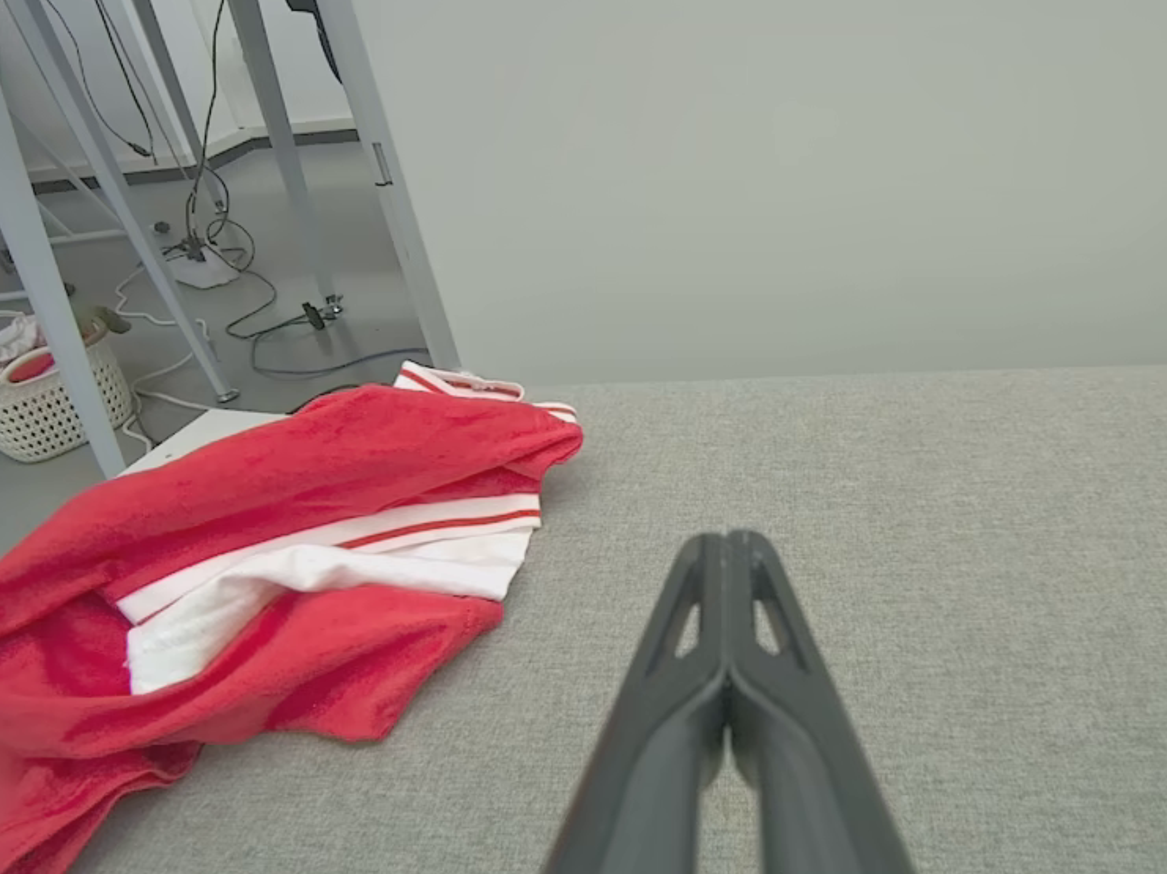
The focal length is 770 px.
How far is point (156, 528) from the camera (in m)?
0.265
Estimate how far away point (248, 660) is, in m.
0.257
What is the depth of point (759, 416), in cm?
41.7
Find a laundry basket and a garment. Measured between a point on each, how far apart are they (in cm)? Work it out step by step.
Laundry basket: at (21, 414), depth ≈ 112.3 cm
Garment: at (237, 599), depth ≈ 26.2 cm
Difference across the image ≈ 87.1 cm
Depth difference = 112.3 - 26.2 = 86.1 cm
Total distance = √(difference across the image² + depth difference²) = √(87.1² + 86.1²) = 122.5 cm
